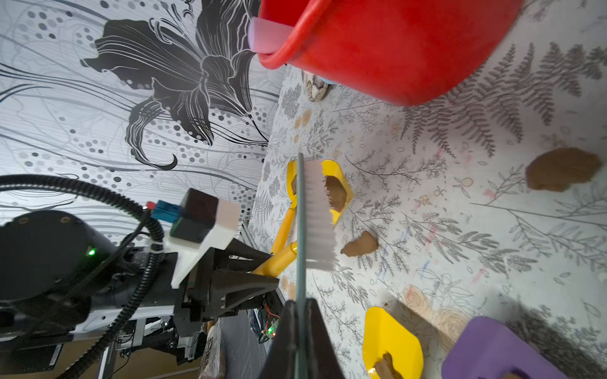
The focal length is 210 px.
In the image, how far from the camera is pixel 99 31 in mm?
501

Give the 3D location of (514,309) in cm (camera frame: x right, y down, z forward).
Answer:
(16.2, 8.4, 16.0)

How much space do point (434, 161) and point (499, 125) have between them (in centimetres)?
5.8

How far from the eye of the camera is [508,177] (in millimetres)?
175

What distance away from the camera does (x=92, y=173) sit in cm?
56.6

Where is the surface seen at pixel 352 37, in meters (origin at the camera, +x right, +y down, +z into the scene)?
(0.038, -0.104, 0.155)

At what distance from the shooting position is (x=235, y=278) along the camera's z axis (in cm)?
22.5

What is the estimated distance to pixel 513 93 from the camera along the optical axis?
180 millimetres

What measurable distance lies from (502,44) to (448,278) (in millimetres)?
206

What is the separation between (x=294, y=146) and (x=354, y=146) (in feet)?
0.708

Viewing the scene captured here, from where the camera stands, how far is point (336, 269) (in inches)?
13.05

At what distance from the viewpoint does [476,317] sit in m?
0.158

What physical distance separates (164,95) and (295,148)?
0.401 m

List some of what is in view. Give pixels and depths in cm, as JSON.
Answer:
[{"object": "thin brush", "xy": [315, 210], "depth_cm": 12.2}]

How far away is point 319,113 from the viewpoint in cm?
44.7

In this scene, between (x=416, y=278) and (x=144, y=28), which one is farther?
(x=144, y=28)

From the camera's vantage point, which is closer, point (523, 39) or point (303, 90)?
point (523, 39)

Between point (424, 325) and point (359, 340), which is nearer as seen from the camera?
point (424, 325)
